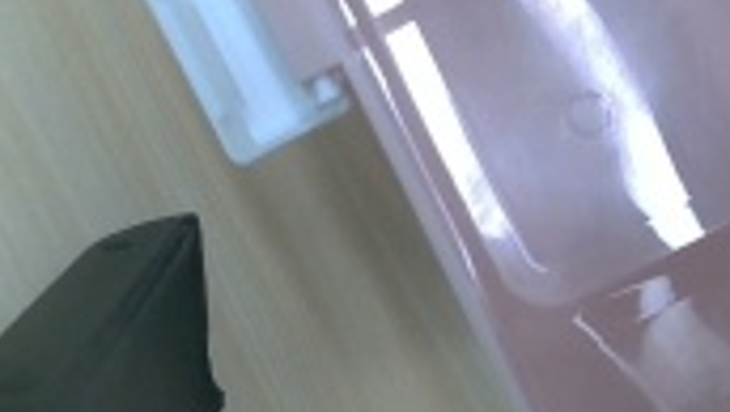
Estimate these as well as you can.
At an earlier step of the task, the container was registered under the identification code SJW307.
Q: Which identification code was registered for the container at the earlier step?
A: The container was registered under the identification code SJW307.
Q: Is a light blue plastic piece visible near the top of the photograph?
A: Yes, it is visible.
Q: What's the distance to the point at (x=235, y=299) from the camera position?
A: roughly 29.5 cm
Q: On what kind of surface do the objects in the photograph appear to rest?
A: They appear to rest on a light brown surface with a wood-grain pattern.
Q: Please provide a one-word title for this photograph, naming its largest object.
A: Box
